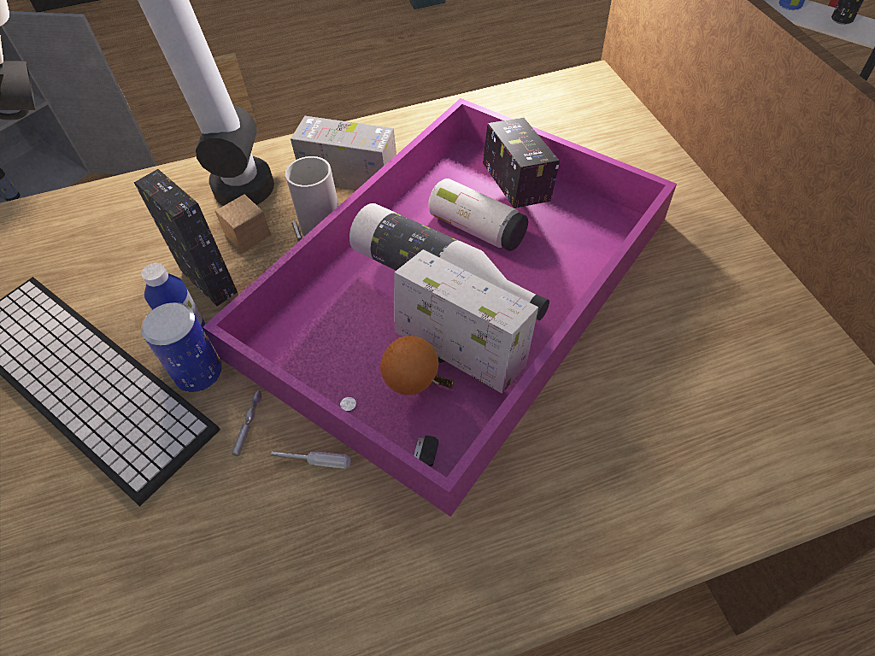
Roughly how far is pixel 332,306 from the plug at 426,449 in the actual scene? 28 cm
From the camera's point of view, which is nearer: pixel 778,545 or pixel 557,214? pixel 778,545
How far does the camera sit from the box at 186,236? 87 cm
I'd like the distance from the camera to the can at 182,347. 82 cm
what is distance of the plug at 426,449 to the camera 82 cm
